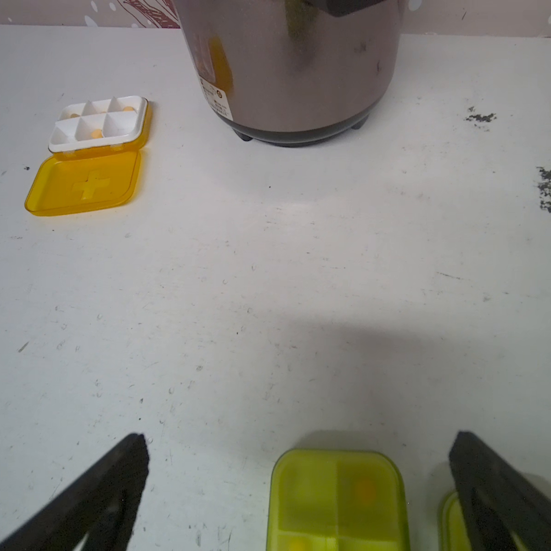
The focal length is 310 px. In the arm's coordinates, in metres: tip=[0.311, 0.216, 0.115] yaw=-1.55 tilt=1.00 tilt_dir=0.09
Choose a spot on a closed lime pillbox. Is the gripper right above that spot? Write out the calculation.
Closed lime pillbox: at (336, 496)
Going straight down, the gripper lands at: (317, 457)
Offset right in the picture ~ 0.010 m
Offset up in the picture ~ -0.016 m
Picture right, in the arm's axes = (cos(yaw), sin(yaw)) = (cos(-1.55), sin(-1.55)) = (0.021, -1.000)
Picture up, in the arm's axes = (-sin(yaw), cos(yaw)) = (1.000, 0.021)
Move = offset right * picture right + offset up * picture up = 0.010 * (0.021, -1.000) + (-0.016) * (1.000, 0.021) = (-0.016, -0.010) m
New position = tip + move = (0.311, 0.216) + (-0.016, -0.010) = (0.295, 0.206) m
Distance to move = sqrt((-0.016)**2 + (-0.010)**2) = 0.019 m
Lined up (within 0.02 m)? 0.019 < 0.02, so yes
